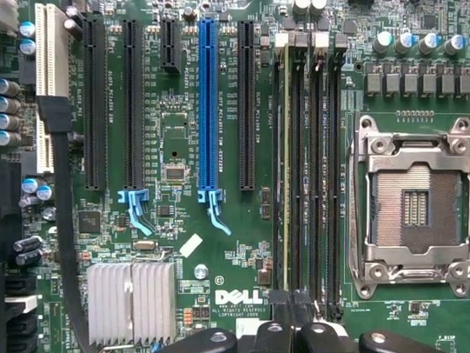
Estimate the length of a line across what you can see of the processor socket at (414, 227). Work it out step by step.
Physical size ~ 8.4 cm
Edges: (413, 134), (416, 282)
Apparent size = sqrt((416 - 413)**2 + (282 - 134)**2) = 148 px
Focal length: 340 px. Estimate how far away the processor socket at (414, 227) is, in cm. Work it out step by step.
Depth = focal length * physical size / apparent size = 340 * 8.4 / 148 = 19.3 cm
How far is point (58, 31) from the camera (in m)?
0.176
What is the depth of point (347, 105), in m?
0.193
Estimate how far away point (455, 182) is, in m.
0.194
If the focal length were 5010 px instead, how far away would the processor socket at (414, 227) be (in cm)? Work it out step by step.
Depth = focal length * physical size / apparent size = 5010 * 8.4 / 148 = 284.4 cm
